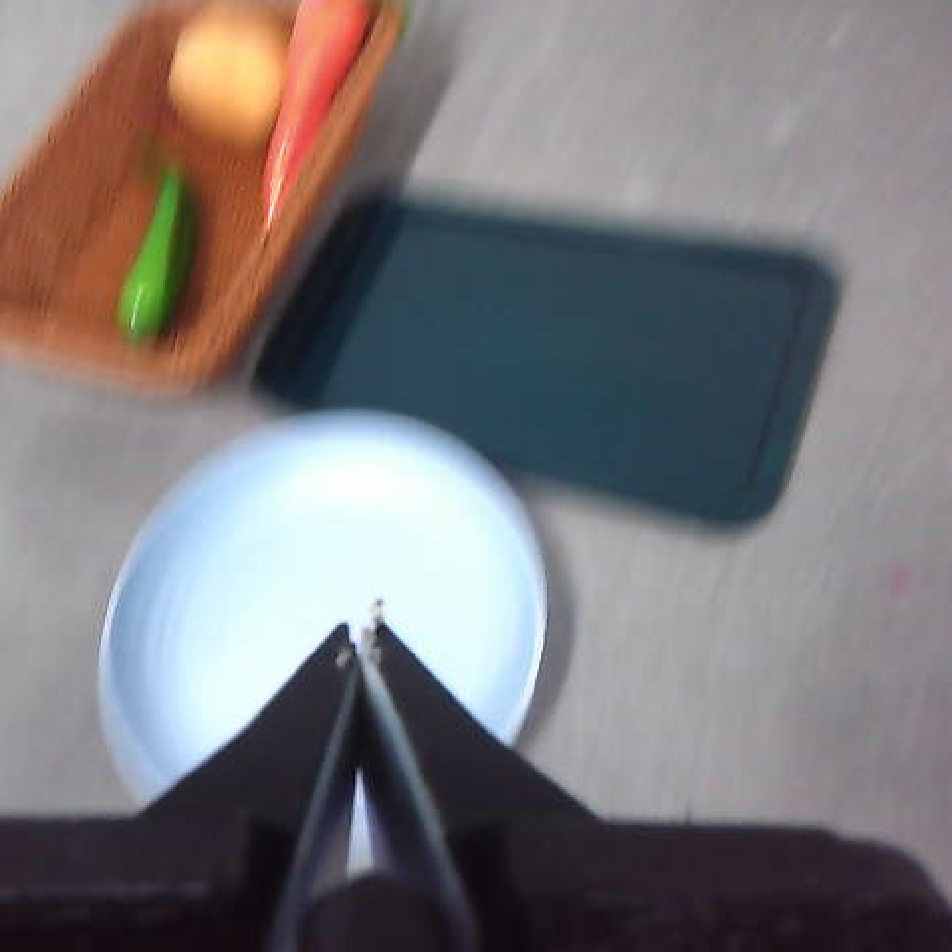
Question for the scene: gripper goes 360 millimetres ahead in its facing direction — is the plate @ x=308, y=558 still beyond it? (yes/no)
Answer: no
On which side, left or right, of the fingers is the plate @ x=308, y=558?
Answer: left
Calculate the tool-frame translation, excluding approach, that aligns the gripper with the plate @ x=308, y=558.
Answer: 25 millimetres left, then 122 millimetres down
